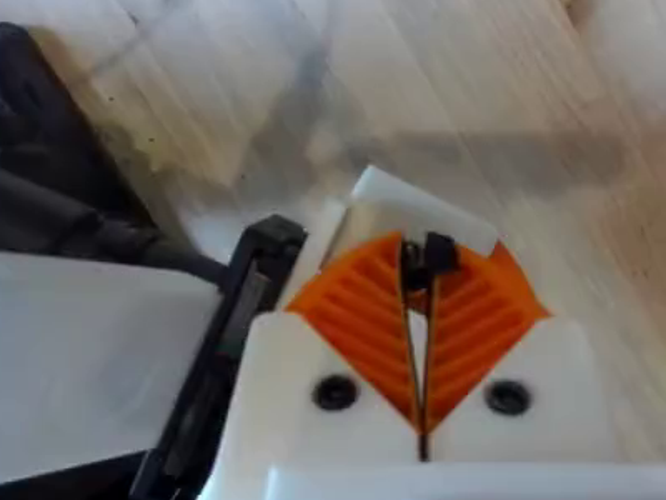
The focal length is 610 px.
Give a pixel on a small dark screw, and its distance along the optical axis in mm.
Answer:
[437,255], 179 mm

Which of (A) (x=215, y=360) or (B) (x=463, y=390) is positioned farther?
(A) (x=215, y=360)

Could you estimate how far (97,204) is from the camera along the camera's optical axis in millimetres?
405

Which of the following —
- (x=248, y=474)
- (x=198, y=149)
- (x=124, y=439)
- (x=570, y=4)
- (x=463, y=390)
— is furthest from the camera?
(x=198, y=149)

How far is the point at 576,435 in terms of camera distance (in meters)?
0.12

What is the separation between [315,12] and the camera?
1.231ft

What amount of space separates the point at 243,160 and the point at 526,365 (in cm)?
28.6

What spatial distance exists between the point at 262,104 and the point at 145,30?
0.08m

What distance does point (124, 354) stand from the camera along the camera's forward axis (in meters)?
0.17

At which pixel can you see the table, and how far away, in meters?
(600, 205), 0.364 meters

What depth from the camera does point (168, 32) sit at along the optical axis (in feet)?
1.28

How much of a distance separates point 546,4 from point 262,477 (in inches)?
13.15

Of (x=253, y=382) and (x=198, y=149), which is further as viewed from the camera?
(x=198, y=149)

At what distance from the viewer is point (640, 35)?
34.7 centimetres

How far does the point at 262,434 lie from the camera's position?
0.13 metres

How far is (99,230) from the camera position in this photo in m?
0.22

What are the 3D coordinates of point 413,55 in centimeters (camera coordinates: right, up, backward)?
(5.0, 11.9, -36.9)

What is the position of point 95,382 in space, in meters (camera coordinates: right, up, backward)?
(-0.062, -0.035, -0.171)

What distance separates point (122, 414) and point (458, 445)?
10.3 centimetres
